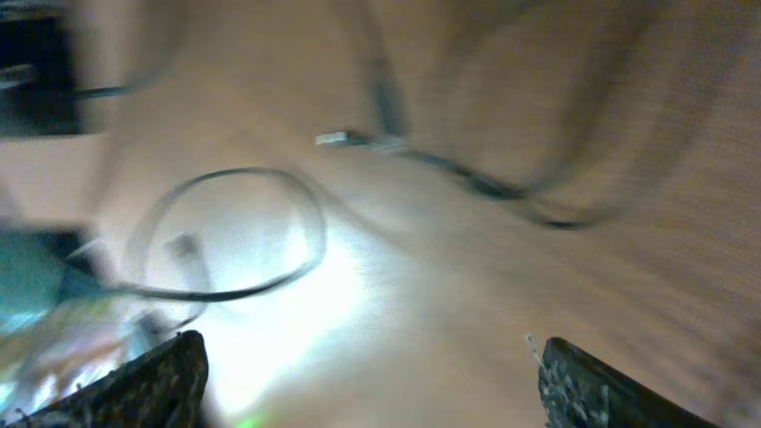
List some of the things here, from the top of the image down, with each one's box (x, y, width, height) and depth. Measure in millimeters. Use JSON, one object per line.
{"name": "black cable", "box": [75, 0, 112, 100], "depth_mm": 506}
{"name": "black cable", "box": [401, 0, 339, 231], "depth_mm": 162}
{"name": "black cable", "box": [333, 0, 292, 200], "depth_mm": 288}
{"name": "black cable", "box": [111, 168, 215, 135], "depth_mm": 545}

